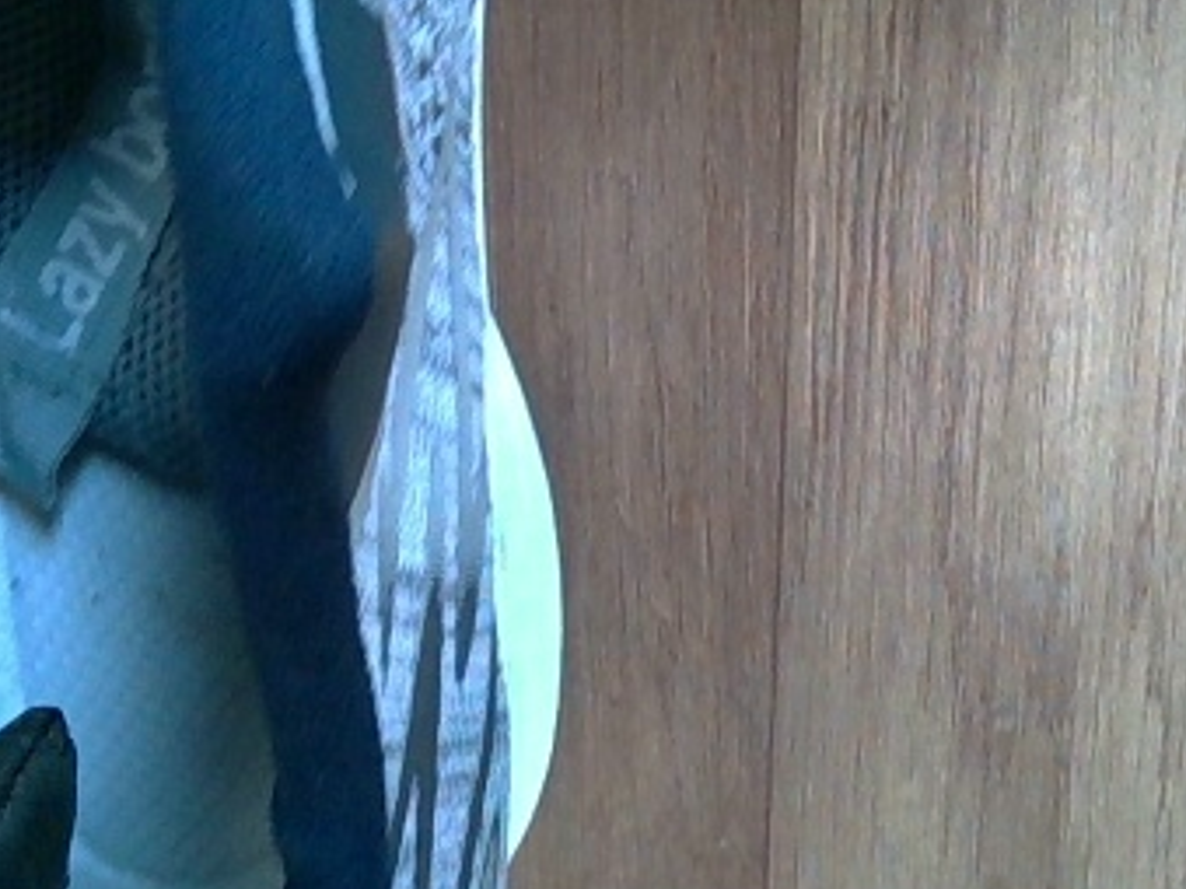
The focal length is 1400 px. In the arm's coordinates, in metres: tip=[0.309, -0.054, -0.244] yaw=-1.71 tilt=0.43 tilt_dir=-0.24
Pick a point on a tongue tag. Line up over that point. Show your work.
Tongue tag: pixel (68, 309)
Spot straight below the gripper: (566, 559)
Error right in the picture: about -0.053 m
Error up in the picture: about 0.032 m
Picture right, in the arm's axes = (cos(yaw), sin(yaw)) = (cos(-1.71), sin(-1.71)) = (-0.139, -0.990)
Picture up, in the arm's axes = (-sin(yaw), cos(yaw)) = (0.990, -0.139)
Move = error right * picture right + error up * picture up = -0.053 * (-0.139, -0.990) + 0.032 * (0.990, -0.139) = (0.039, 0.048) m
Target = tip + move = (0.309, -0.054) + (0.039, 0.048) = (0.348, -0.006) m
Length of the move = sqrt(0.039^2 + 0.048^2) = 0.062 m
Lined up already (within 0.02 m)? 0.062 >= 0.02, so no
